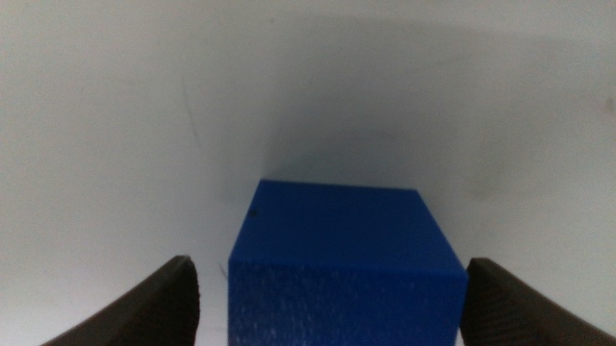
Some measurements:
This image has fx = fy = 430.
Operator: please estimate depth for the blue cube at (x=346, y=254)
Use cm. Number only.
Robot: 10.2
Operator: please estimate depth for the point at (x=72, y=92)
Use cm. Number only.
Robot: 14.1
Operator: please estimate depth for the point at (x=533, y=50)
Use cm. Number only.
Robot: 13.1
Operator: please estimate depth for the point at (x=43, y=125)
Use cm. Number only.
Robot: 14.5
